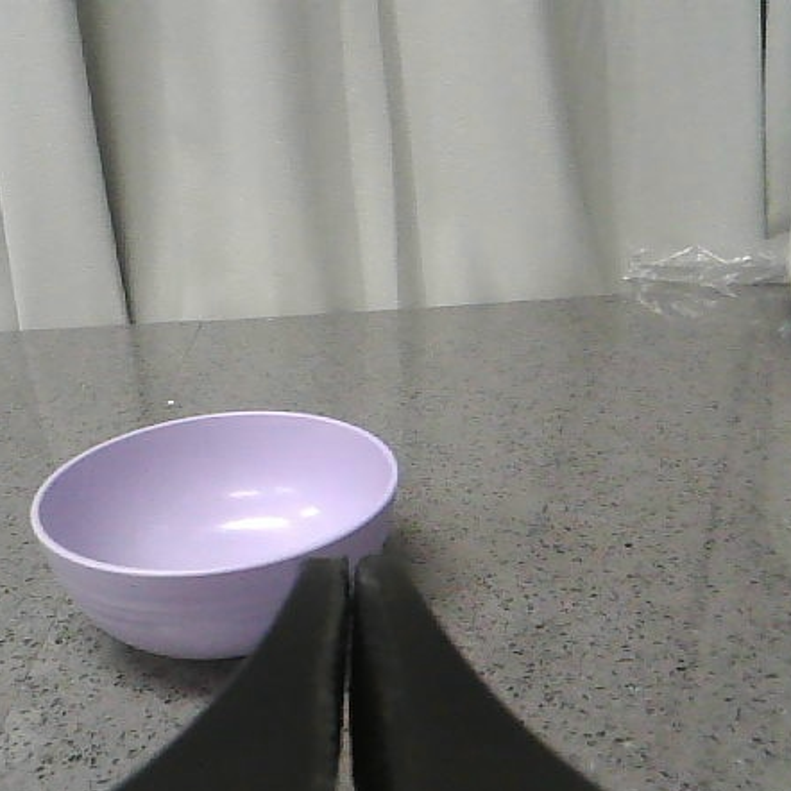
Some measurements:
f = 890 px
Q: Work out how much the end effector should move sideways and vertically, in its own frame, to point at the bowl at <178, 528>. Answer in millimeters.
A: It's 71 mm to the left and 112 mm down.
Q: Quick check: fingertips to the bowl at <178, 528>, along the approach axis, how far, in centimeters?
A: 23.0 cm from the fingertips.
